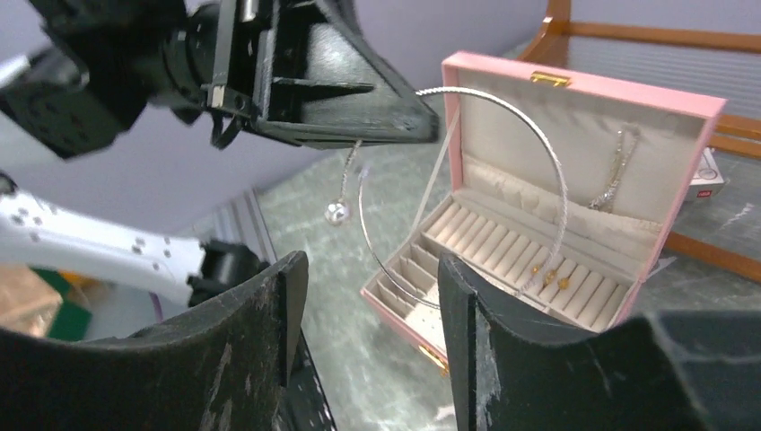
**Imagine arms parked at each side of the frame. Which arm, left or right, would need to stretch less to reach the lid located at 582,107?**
Right

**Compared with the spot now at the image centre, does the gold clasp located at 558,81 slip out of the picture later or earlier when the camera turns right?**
Later

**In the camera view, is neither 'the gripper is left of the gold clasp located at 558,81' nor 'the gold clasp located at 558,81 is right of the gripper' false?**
Yes

